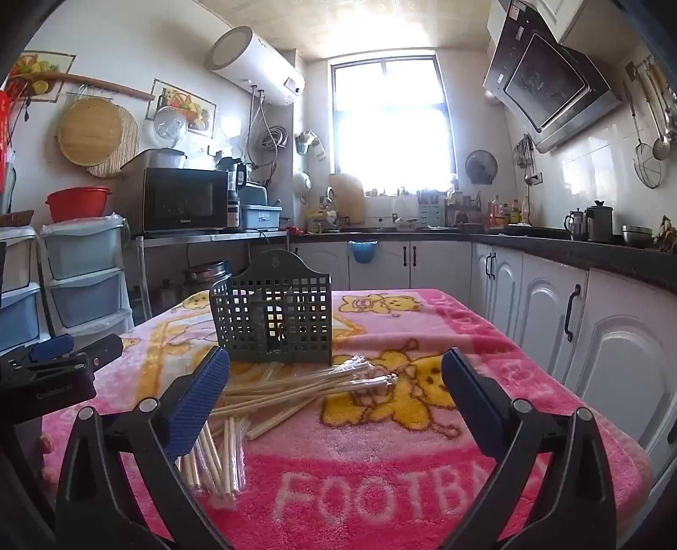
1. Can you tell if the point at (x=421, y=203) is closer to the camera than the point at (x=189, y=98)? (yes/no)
No
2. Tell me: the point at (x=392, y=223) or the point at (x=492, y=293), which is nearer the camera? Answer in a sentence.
Checking the point at (x=392, y=223) against the point at (x=492, y=293), the one with less depth is the point at (x=492, y=293).
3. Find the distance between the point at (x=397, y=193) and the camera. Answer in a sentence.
The point at (x=397, y=193) sits 213.0 centimeters from the camera.
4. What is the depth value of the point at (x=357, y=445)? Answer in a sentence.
The range from the camera to the point at (x=357, y=445) is 19.9 centimeters.
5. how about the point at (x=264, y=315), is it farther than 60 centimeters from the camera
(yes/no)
No
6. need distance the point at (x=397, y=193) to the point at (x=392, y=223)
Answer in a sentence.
As the crow flies, the point at (x=397, y=193) to the point at (x=392, y=223) is 27.3 centimeters.
